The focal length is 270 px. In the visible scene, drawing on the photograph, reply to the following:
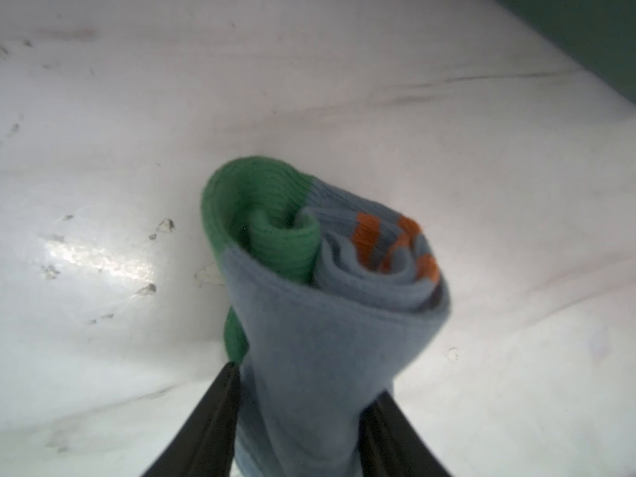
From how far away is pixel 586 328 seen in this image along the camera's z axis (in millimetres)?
199

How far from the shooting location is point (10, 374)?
0.276ft

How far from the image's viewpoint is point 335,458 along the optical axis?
0.246 ft

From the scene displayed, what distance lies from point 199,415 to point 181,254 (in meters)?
0.048

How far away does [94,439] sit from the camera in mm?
102

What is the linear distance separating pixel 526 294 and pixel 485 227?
5.7 cm

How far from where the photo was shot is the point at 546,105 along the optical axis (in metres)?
0.130

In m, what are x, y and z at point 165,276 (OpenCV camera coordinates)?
(-0.056, 0.013, 0.093)

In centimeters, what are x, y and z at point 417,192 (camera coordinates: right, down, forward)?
(4.3, -1.9, 12.0)

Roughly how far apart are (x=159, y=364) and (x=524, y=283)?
0.622 ft

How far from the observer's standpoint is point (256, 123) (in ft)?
0.290

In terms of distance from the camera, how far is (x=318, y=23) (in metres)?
0.086

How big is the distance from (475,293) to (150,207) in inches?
6.27

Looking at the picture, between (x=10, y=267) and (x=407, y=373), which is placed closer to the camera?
(x=10, y=267)

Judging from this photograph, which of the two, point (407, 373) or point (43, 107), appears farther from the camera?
point (407, 373)

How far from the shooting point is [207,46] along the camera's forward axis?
0.077m

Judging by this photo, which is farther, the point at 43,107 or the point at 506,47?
the point at 506,47
